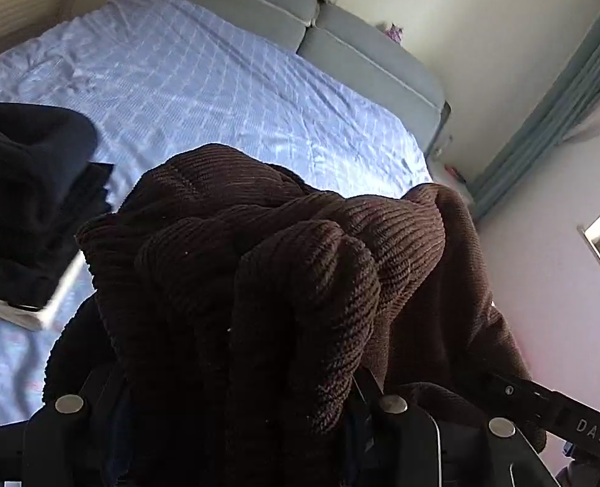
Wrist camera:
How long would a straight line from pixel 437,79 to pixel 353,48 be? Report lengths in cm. Roughly 58.9 centimeters in a straight line.
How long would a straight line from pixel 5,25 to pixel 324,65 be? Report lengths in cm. Roughly 163.1 centimeters in a straight line.
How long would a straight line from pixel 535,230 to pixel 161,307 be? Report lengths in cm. Roughly 244.2 centimeters in a straight line.
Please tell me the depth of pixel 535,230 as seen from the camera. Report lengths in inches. Maybe 79.4 inches.
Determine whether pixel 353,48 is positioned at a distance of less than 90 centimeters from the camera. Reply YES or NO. NO
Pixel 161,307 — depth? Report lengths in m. Pixel 161,307 sits about 0.088 meters away.
